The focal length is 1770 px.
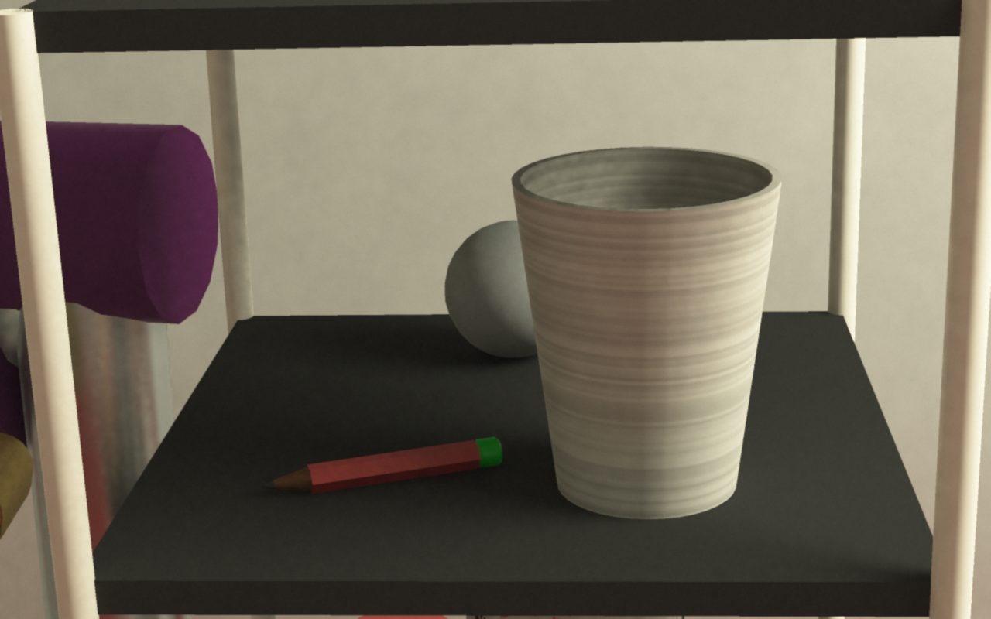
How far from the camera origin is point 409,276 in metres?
1.310

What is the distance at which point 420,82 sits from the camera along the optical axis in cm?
126.3

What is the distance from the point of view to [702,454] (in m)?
0.577

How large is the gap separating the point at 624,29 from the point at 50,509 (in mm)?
225

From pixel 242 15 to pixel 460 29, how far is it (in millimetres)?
61

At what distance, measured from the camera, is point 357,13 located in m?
0.492

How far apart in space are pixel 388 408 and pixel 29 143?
221 mm

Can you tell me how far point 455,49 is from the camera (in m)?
1.250

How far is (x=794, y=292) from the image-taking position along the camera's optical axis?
4.130 feet

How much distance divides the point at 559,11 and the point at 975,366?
15.6 centimetres

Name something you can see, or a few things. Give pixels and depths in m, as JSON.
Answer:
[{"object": "cup", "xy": [646, 318], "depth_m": 0.552}]

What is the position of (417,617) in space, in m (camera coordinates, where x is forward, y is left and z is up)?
(0.999, 0.044, -0.174)

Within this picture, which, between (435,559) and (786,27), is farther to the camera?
(435,559)

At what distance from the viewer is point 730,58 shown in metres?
1.216

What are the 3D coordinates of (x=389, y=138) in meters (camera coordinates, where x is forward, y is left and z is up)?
(1.280, 0.077, 0.123)

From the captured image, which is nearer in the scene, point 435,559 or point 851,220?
point 435,559

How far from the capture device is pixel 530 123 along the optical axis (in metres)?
1.257
